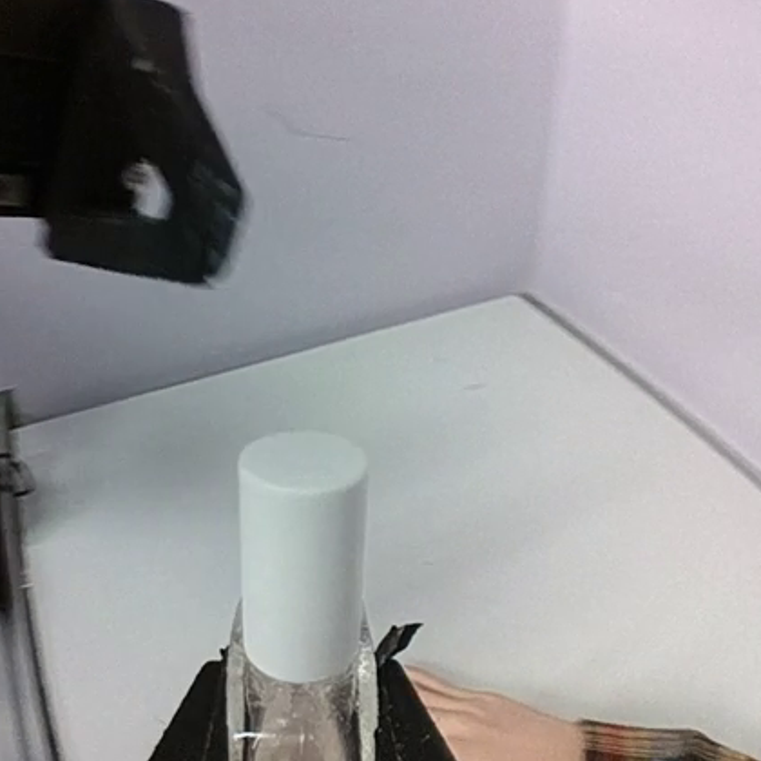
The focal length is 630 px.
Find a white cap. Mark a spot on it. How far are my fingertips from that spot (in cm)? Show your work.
Where the fingertips would meet: pixel (318, 675), depth ≈ 9.4 cm
White cap: pixel (303, 479), depth ≈ 6.6 cm
Forward = object depth - fingertip depth = 6.6 - 9.4 = -2.8 cm
Right of the fingertips ≈ -0.2 cm
Down from the fingertips ≈ -3.9 cm
Straight-line distance = √(forward² + right² + down²) = √((-2.8)² + (-0.2)² + (-3.9)²) = 4.8 cm
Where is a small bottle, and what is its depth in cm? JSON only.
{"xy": [303, 671], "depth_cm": 7.1}
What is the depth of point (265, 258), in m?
0.75
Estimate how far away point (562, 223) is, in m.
0.76
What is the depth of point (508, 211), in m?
0.89
